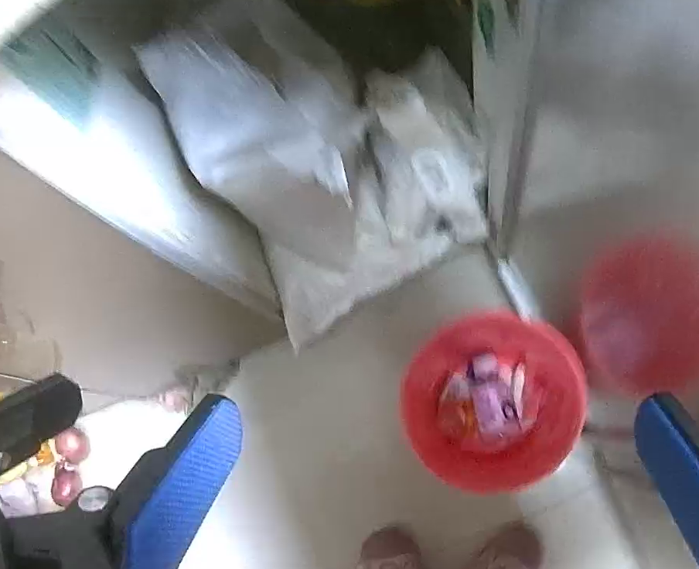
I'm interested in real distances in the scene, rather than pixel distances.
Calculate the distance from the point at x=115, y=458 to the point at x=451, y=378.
29.3 inches
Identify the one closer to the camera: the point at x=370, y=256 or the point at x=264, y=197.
the point at x=264, y=197
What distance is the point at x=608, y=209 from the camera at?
10.4 inches
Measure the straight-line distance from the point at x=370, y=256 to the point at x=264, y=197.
9.2 inches
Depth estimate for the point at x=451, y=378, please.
27.8 inches
